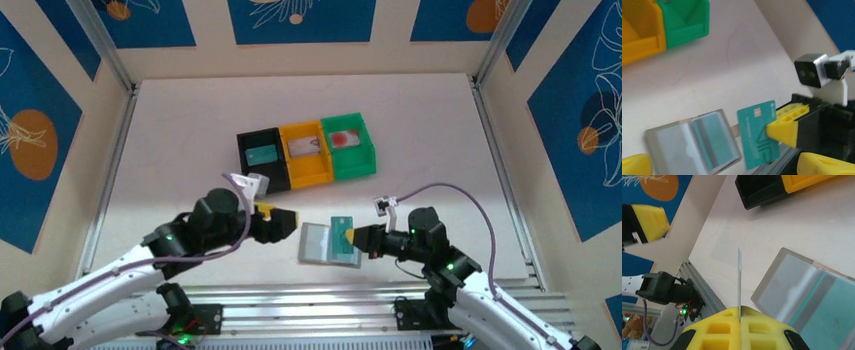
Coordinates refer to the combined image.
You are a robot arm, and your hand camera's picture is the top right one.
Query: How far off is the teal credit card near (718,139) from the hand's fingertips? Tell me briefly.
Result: The distance from the fingertips to the teal credit card near (718,139) is 232 mm.
